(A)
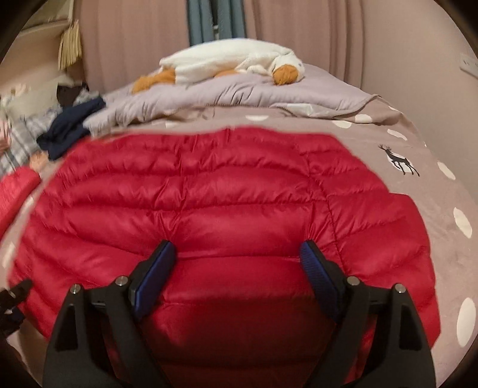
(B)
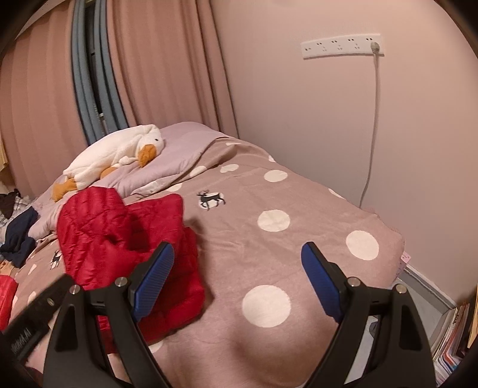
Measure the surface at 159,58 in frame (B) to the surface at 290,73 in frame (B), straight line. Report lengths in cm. 93.5
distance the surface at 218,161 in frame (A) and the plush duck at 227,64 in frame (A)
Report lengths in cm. 54.1
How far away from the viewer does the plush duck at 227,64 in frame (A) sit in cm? 49.5
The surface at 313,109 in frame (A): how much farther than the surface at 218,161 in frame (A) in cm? 22.6
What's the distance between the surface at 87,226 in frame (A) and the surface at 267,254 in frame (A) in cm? 13.4
